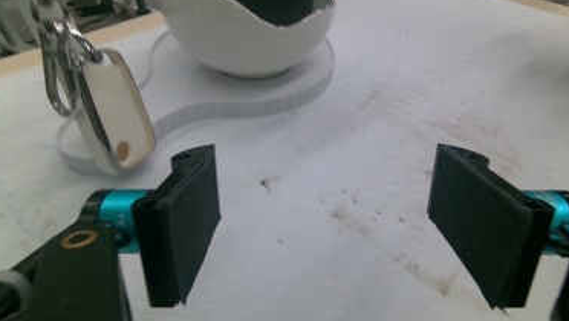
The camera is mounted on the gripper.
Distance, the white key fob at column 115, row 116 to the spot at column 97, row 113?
about 1.0 cm
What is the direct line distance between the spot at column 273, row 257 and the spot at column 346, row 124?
about 12.9 cm
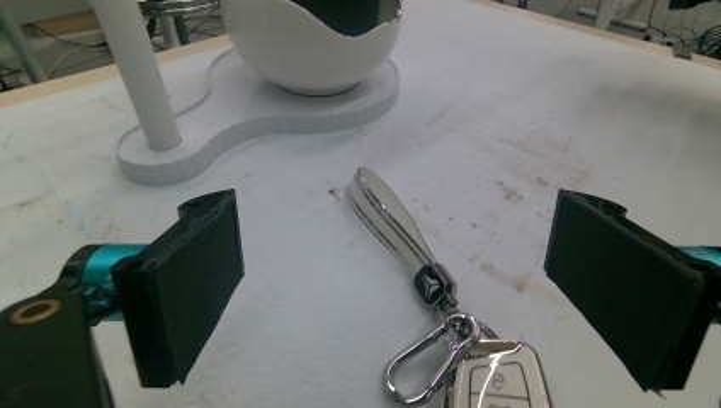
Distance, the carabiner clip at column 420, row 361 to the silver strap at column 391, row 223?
about 6.8 cm
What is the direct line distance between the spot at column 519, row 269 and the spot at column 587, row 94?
about 26.7 cm
